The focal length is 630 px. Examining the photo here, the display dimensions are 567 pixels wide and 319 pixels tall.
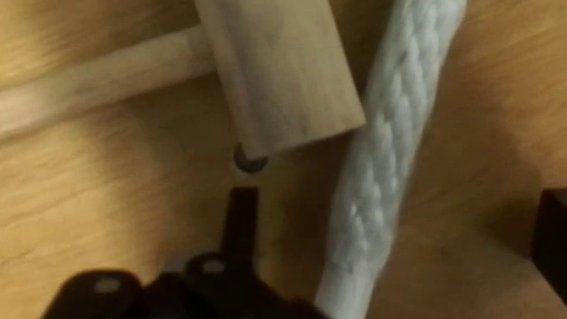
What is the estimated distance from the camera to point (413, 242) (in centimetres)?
16.8

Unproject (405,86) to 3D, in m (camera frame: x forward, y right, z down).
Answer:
(0.153, 0.030, -0.018)

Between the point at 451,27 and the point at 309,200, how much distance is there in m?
0.06

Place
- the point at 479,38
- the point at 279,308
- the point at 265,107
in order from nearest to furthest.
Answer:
the point at 279,308 → the point at 265,107 → the point at 479,38

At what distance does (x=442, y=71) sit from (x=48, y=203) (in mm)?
109

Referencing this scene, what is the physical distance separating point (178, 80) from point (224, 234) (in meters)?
0.04

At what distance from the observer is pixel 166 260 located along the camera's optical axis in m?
0.17

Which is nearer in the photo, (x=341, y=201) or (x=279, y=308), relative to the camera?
(x=279, y=308)

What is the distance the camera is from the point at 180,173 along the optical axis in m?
0.17

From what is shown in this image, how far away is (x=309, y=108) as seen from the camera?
13.8 centimetres

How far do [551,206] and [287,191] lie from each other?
0.07 metres

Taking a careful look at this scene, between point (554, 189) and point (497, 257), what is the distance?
0.078 feet

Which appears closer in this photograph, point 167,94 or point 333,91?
point 333,91

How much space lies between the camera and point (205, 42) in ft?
0.48

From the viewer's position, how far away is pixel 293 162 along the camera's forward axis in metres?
0.17

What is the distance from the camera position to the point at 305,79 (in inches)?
5.44

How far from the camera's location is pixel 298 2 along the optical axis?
0.14 meters

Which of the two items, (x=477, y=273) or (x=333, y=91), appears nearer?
(x=333, y=91)

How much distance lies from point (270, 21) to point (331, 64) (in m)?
0.02

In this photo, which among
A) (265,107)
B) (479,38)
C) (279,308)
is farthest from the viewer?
(479,38)

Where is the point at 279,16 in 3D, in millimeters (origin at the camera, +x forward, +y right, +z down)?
(137, -1, -31)

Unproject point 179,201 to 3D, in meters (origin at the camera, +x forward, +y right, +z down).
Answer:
(0.168, -0.028, 0.011)

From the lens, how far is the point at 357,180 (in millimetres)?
156
